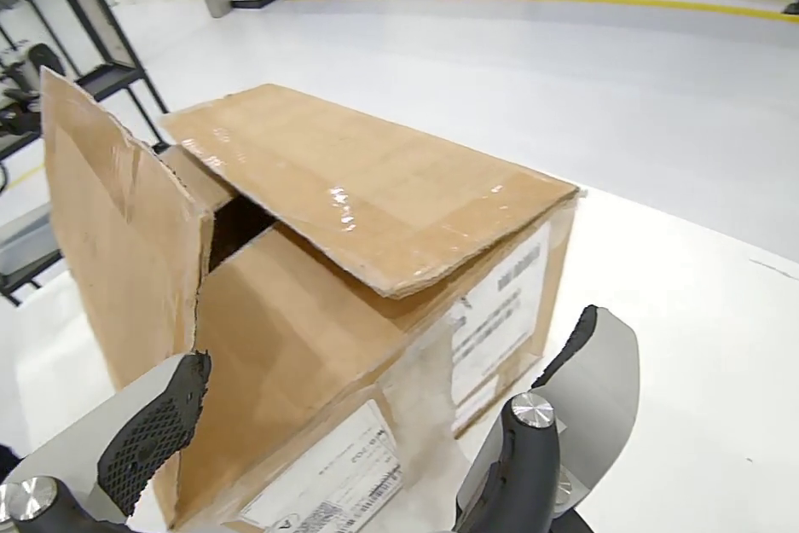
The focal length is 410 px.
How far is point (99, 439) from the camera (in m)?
0.09
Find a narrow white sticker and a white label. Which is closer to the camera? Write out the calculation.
Narrow white sticker: pixel (478, 398), depth: about 26.5 cm
White label: pixel (493, 317), depth: about 21.3 cm
Depths: 21.3 < 26.5
Closer to the camera: white label
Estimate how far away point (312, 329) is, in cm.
19.0
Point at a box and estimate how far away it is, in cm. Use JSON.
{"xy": [364, 276], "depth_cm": 17.3}
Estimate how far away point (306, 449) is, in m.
0.17
